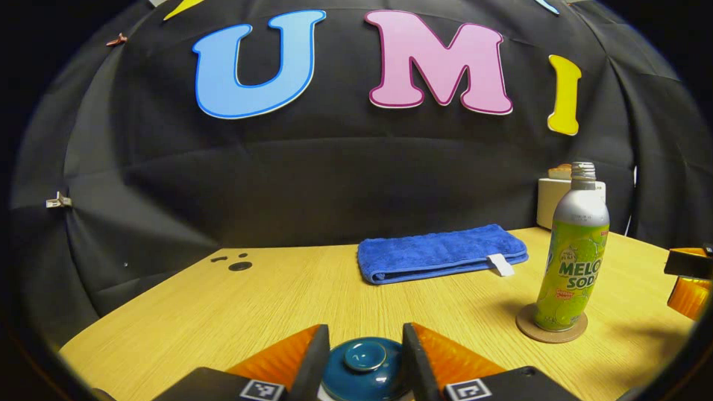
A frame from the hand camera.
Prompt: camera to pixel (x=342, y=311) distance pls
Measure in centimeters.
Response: About 27.5 centimeters

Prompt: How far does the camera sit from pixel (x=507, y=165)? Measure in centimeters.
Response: About 52.7 centimeters

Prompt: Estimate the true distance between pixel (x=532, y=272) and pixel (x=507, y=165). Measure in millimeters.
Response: About 339 millimeters

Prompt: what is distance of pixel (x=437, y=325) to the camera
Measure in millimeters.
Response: About 221 millimeters

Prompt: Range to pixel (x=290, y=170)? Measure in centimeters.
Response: About 52.7 centimeters

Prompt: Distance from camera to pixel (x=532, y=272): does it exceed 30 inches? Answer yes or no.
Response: No

